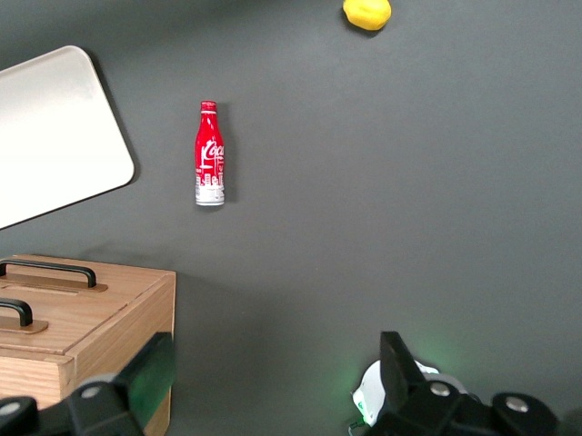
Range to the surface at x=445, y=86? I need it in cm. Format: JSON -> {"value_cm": 60.9}
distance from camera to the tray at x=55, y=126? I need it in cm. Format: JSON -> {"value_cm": 66.2}
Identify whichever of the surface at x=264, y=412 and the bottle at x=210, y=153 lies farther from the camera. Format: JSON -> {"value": "surface at x=264, y=412"}
